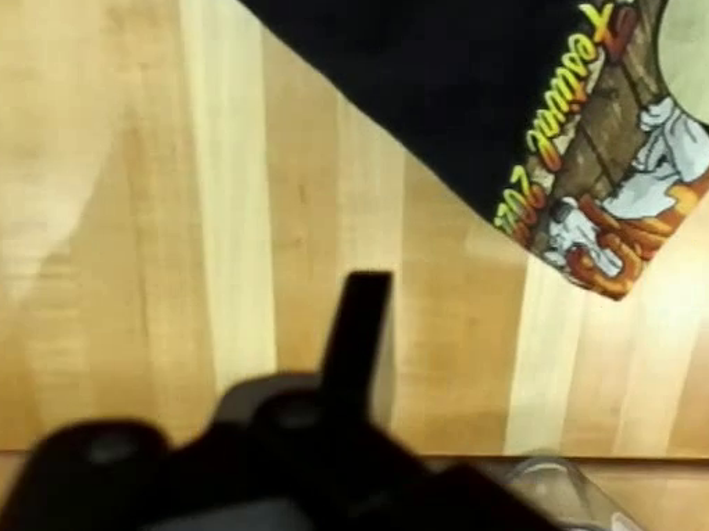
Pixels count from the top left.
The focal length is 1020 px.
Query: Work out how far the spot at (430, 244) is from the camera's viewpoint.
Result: Somewhere near 0.412 metres.
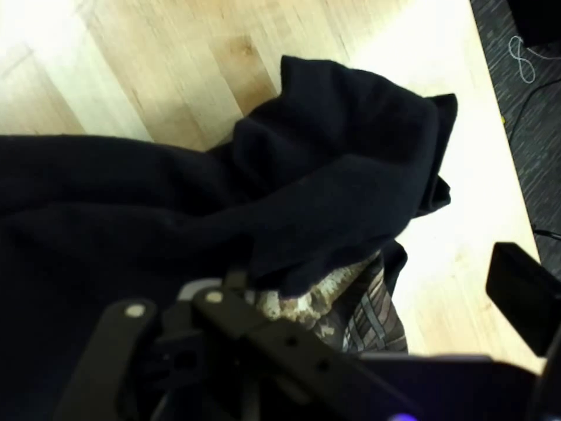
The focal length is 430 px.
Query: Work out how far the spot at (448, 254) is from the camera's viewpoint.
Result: Somewhere near 0.345 metres.
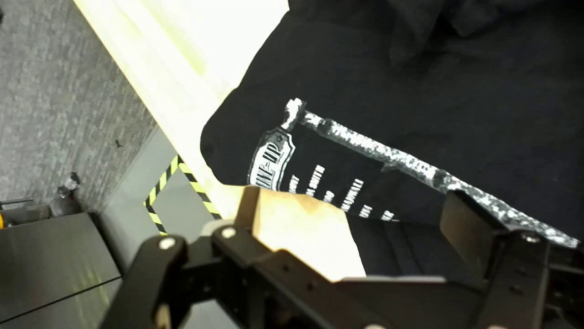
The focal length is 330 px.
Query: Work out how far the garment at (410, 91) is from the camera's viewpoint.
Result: Somewhere near 0.241 metres.
